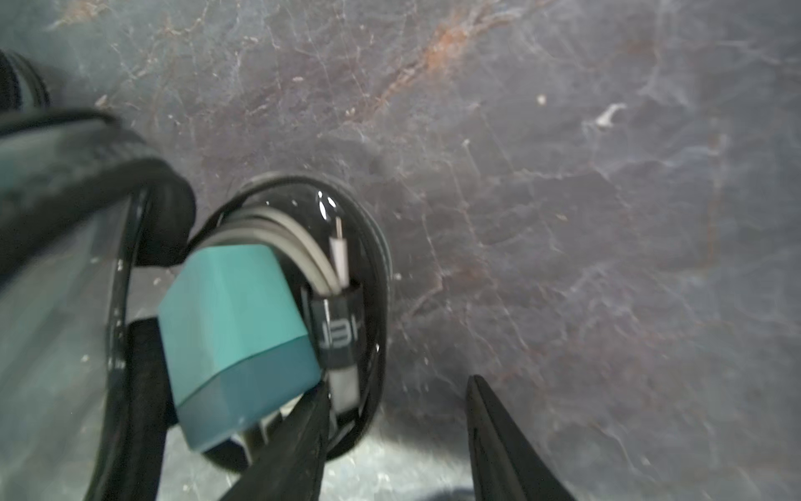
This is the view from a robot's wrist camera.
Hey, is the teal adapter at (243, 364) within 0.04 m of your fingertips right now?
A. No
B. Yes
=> A
